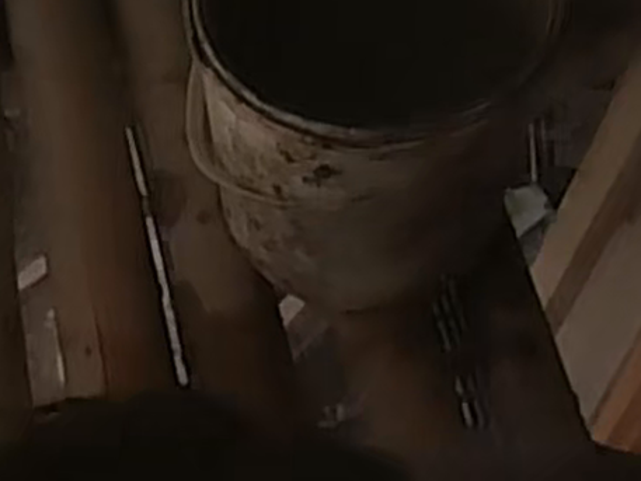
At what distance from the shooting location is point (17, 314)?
0.654 meters

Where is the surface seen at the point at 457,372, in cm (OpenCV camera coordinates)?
(8.2, 7.8, 64.9)

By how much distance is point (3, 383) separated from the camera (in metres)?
0.631

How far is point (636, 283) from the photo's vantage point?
4.319 ft

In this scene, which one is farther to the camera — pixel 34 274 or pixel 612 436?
pixel 612 436

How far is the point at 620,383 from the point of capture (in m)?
1.378

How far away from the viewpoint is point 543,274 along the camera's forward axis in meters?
1.096

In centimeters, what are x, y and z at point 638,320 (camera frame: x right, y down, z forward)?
(39.0, 9.8, 133.0)

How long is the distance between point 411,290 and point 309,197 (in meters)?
0.118

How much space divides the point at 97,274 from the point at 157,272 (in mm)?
40

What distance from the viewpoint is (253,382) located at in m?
0.619

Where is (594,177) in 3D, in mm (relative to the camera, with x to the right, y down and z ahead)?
(254, -59, 1002)

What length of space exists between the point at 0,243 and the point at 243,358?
17.5 cm

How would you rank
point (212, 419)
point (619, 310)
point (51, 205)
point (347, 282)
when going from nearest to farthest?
1. point (212, 419)
2. point (347, 282)
3. point (51, 205)
4. point (619, 310)

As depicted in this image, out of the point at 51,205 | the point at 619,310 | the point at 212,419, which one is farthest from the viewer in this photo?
the point at 619,310

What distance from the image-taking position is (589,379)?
4.565ft

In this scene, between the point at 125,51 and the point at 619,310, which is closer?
the point at 125,51

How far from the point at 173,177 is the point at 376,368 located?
18.3cm

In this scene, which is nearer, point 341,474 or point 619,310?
point 341,474

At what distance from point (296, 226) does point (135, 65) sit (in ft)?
0.755

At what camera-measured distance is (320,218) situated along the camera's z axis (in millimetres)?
567

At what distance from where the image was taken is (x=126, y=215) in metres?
0.687

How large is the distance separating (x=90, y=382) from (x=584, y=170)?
0.570 meters
